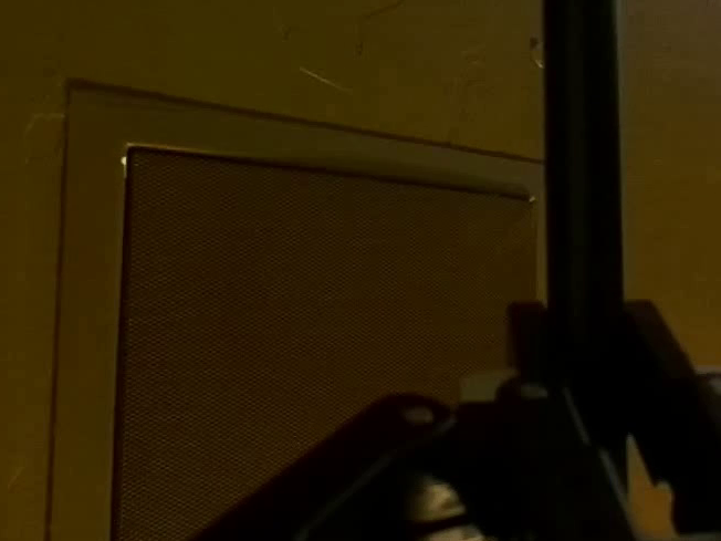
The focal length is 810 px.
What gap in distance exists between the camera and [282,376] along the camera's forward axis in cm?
36.6

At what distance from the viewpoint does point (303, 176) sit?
37.2 centimetres

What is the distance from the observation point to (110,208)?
0.329 meters

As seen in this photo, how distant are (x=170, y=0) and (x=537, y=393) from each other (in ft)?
0.898

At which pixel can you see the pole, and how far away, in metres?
(583,79), 0.146 metres

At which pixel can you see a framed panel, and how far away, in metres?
(322, 355), 0.375 metres

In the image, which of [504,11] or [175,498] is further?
[504,11]

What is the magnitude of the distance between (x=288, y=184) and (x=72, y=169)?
0.090 metres

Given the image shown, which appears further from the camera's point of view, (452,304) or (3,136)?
(452,304)

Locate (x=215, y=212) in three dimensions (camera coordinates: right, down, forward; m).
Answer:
(-0.061, -0.024, 0.351)

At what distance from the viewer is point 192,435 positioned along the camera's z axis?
0.345 m

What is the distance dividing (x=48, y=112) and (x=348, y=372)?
0.551 feet

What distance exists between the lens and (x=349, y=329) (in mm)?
383

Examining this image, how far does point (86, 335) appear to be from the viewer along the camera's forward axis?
0.325m

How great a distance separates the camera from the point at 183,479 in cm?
34.3

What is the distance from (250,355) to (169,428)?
0.044 m

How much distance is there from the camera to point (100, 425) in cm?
32.7

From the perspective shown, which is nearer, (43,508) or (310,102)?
(43,508)

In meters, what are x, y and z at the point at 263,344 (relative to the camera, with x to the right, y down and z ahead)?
(-0.042, 0.032, 0.361)
